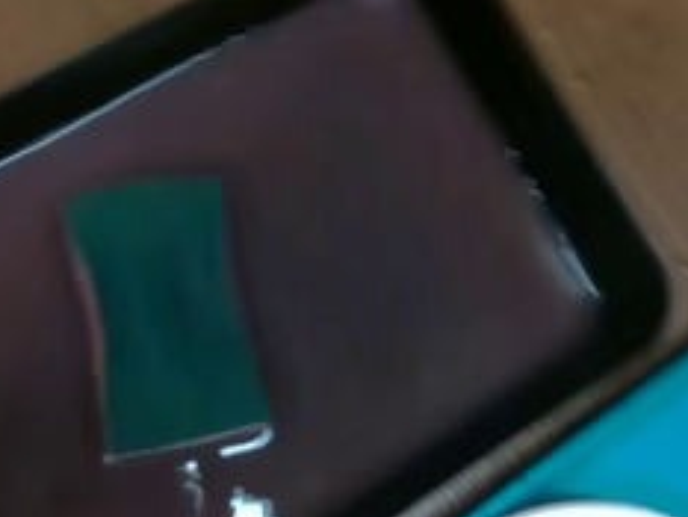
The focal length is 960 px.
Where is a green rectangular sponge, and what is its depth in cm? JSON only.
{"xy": [169, 314], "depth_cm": 34.8}
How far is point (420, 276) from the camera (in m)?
0.367
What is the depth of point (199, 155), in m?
0.356
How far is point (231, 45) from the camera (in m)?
0.363
